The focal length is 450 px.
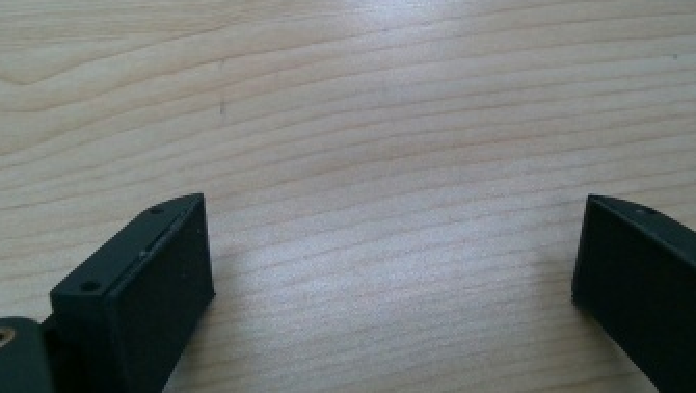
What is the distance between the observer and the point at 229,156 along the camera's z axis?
0.120 metres

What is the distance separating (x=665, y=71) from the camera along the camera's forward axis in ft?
0.435

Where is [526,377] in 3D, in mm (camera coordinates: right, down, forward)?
(38, 38, 95)

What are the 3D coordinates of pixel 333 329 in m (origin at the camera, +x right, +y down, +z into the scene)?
(-0.003, 0.029, 0.100)

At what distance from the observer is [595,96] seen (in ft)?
0.422

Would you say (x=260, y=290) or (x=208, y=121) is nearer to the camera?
(x=260, y=290)

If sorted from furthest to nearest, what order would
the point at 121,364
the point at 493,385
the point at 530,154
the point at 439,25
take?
the point at 439,25 > the point at 530,154 > the point at 493,385 > the point at 121,364

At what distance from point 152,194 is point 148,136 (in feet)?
0.061

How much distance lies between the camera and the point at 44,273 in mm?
106

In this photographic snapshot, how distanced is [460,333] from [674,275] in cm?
4.4

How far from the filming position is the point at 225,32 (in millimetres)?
141

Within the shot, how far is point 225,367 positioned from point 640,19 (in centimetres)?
15.9

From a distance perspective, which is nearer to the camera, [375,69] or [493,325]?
[493,325]

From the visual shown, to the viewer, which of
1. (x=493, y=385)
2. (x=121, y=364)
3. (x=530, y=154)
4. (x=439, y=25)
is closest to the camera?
(x=121, y=364)

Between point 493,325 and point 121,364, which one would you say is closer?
point 121,364

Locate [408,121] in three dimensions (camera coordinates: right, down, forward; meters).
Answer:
(0.017, -0.021, 0.125)

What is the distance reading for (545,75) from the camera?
0.132m

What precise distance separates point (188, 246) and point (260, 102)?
0.059m

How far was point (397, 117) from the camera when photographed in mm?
126

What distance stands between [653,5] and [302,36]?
0.116 meters

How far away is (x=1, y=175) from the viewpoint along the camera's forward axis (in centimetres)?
11.8

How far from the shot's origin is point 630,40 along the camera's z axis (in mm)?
139

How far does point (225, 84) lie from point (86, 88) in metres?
0.040
